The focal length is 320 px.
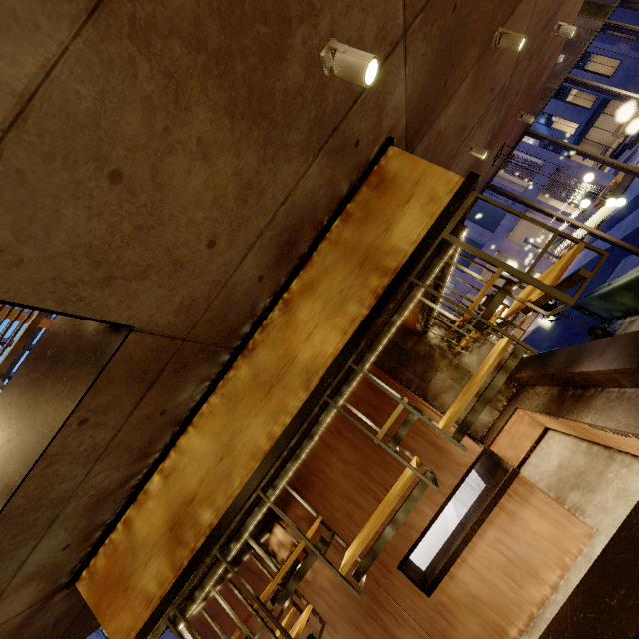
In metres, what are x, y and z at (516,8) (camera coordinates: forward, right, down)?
(3.97, 2.45, -3.86)

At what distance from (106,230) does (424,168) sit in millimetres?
2824

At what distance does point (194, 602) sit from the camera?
3.22 meters

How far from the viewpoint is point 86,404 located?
6.94 feet

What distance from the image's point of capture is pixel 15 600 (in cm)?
274

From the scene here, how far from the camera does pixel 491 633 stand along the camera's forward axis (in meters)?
4.41

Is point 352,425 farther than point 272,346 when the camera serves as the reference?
Yes

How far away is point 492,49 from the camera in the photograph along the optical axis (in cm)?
411

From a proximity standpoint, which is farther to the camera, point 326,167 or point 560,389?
point 560,389

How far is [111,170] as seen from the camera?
4.73 ft

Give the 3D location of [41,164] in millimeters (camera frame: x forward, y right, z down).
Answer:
(1238, -1078, -602)

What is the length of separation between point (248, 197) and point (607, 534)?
590 cm

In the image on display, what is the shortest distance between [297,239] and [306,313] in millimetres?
722

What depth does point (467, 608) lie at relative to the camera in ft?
14.9

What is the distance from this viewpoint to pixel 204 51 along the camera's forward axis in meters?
1.46

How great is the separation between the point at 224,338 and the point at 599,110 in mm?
49436

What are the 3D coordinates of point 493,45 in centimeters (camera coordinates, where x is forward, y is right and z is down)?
(398, 217, -341)

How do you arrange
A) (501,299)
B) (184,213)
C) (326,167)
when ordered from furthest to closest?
1. (501,299)
2. (326,167)
3. (184,213)

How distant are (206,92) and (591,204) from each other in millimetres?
34013

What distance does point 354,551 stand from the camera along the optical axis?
9.07ft

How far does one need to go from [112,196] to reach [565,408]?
266 inches

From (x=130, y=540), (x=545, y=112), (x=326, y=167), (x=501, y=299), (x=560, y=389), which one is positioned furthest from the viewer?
(x=545, y=112)

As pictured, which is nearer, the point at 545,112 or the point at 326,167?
the point at 326,167
